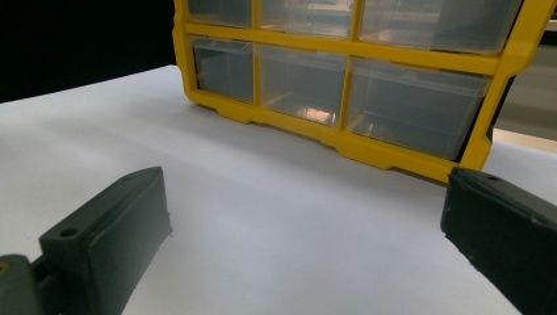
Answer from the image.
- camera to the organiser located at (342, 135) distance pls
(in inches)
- 12.4 inches or so.
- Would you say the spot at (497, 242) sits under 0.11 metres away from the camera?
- Yep
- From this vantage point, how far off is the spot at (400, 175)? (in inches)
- Somewhere near 11.5 inches.
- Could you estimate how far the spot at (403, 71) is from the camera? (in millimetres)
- Approximately 256 millimetres.
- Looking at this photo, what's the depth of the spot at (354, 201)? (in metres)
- 0.256 metres, roughly.
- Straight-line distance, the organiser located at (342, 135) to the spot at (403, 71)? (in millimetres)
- Roughly 91 millimetres.
